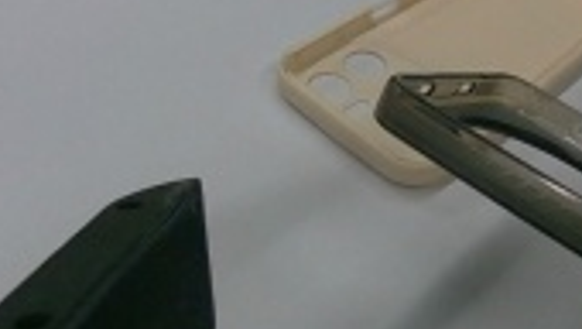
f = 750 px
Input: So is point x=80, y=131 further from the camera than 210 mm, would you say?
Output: Yes
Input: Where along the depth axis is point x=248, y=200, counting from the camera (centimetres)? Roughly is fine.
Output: 26 cm
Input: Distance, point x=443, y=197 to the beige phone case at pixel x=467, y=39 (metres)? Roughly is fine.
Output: 0.09 m
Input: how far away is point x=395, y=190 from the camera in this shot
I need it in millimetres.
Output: 268 mm
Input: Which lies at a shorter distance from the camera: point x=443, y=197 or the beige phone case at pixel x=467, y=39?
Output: Point x=443, y=197
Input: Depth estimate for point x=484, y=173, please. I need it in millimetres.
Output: 163 mm
